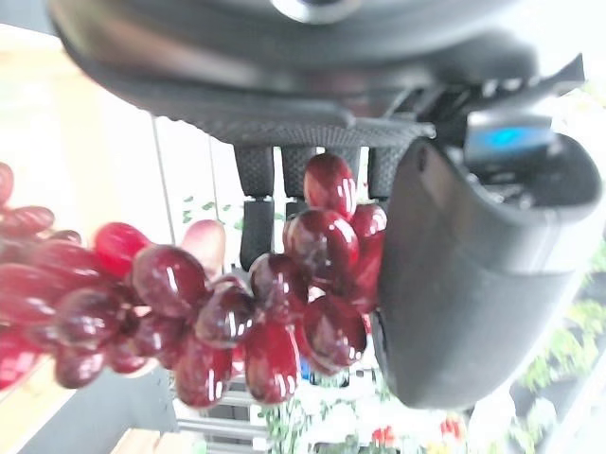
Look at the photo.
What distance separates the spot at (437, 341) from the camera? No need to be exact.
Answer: 3 inches
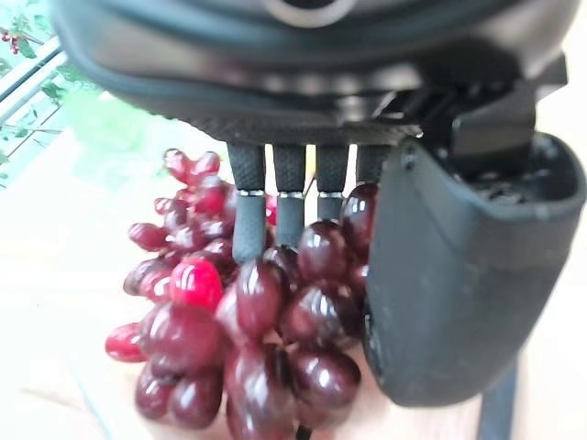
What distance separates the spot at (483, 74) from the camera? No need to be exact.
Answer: 2 inches
